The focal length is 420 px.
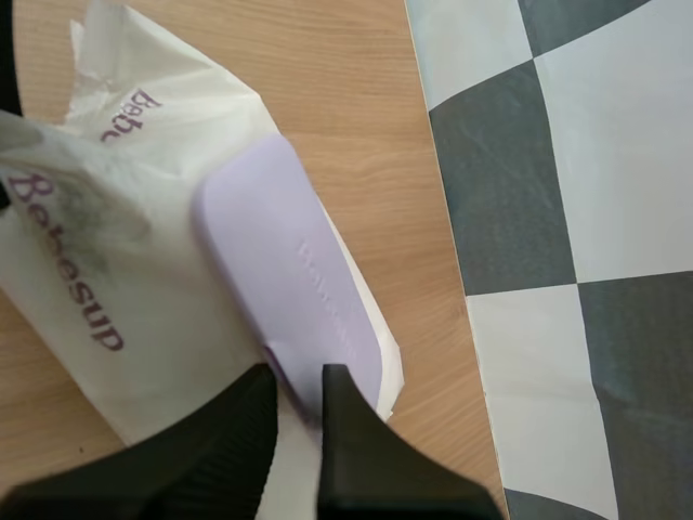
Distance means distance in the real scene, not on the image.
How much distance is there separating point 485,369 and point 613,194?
160 millimetres

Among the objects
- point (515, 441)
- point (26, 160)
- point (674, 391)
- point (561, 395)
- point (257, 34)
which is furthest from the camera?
point (515, 441)

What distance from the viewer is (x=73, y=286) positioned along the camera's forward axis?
10.6cm

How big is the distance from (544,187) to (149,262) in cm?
26.6

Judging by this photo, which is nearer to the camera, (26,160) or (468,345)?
(26,160)

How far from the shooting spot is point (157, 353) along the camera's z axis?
11.0 centimetres

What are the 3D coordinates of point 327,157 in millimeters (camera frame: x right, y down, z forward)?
(-14, -70, 275)

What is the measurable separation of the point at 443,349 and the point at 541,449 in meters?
0.102

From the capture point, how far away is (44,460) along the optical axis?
0.556 feet

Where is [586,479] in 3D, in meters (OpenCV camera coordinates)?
(0.161, 0.146, 0.282)

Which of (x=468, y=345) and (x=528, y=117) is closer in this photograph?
(x=528, y=117)

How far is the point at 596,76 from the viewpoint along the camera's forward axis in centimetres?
25.5

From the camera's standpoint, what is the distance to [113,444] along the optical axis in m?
0.184

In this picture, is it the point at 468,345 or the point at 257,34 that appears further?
the point at 468,345

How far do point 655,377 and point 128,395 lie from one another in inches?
10.43

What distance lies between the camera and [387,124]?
0.312m

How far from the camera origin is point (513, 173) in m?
0.302

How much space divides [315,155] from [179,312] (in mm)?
186

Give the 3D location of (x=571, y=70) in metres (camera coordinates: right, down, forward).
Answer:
(0.142, -0.124, 0.266)

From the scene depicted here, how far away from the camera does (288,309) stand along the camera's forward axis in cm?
11.2

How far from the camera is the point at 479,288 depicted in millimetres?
330

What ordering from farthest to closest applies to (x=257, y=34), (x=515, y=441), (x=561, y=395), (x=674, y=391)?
(x=515, y=441), (x=561, y=395), (x=257, y=34), (x=674, y=391)

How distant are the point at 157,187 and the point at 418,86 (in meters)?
0.292
